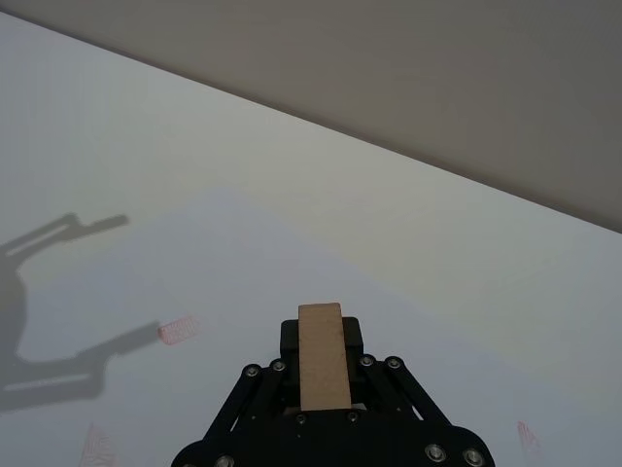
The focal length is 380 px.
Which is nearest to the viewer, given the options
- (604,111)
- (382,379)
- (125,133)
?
(382,379)

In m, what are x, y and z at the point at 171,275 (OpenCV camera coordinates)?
(-0.076, 0.023, 0.211)

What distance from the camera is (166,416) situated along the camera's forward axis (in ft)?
0.53

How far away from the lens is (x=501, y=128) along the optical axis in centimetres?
25.1

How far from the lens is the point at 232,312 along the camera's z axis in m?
0.20

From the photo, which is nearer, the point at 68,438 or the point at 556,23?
the point at 68,438

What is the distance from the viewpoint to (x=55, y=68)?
385 millimetres

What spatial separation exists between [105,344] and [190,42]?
0.30 metres

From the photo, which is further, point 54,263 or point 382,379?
point 54,263

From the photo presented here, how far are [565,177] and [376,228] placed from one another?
0.426 ft

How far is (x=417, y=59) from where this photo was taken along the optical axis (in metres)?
0.26

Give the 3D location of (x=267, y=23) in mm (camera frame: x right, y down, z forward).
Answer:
(-33, -169, 307)

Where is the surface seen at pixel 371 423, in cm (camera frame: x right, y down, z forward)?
(1.8, 5.4, 10.8)

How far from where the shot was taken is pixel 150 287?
206 millimetres

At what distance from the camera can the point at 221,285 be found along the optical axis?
0.21m

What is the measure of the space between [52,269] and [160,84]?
0.22 metres

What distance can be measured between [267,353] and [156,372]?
0.05m

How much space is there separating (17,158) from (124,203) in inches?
4.49

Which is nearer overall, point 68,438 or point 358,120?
point 68,438

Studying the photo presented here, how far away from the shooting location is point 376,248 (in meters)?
0.22

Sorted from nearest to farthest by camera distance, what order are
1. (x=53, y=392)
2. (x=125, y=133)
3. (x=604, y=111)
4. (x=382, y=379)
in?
(x=382, y=379)
(x=53, y=392)
(x=604, y=111)
(x=125, y=133)

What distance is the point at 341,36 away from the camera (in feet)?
0.91

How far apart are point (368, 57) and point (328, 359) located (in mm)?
221
